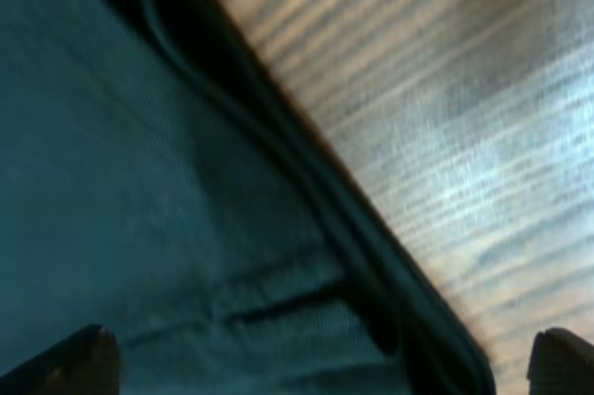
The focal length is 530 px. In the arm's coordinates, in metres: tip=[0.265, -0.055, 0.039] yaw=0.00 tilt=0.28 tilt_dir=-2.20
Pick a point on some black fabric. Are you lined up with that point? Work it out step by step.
Black fabric: at (72, 177)
Spot straight below the gripper: (357, 183)
Offset right in the picture: about -0.080 m
Offset up in the picture: about -0.009 m
Picture right, in the arm's axes = (cos(yaw), sin(yaw)) = (cos(0.00), sin(0.00)) = (1.000, 0.000)
Picture up, in the arm's axes = (-sin(yaw), cos(yaw)) = (0.000, 1.000)
Move = offset right * picture right + offset up * picture up = -0.080 * (1.000, 0.000) + (-0.009) * (0.000, 1.000) = (-0.080, -0.009) m
New position = tip + move = (0.265, -0.055) + (-0.080, -0.009) = (0.185, -0.064) m
Distance to move = sqrt((-0.080)^2 + (-0.009)^2) = 0.081 m
Lined up (within 0.02 m)? 0.081 >= 0.02, so no
